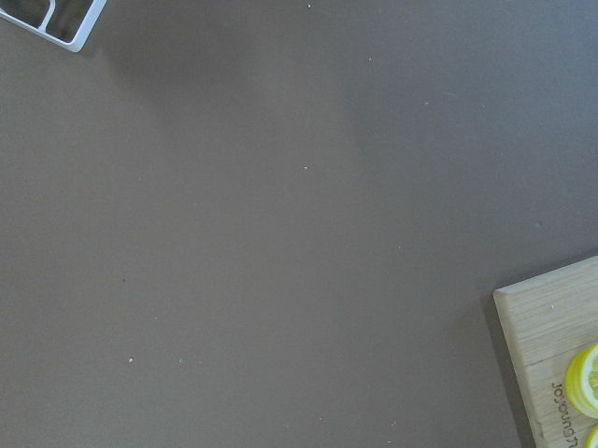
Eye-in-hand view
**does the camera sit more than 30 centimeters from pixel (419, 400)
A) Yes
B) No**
A

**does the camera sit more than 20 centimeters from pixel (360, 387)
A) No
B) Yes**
B

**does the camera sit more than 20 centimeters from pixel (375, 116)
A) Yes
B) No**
A

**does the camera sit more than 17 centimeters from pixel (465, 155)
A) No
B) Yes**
B

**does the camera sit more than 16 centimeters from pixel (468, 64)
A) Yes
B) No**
A

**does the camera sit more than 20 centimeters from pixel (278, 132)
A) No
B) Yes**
B

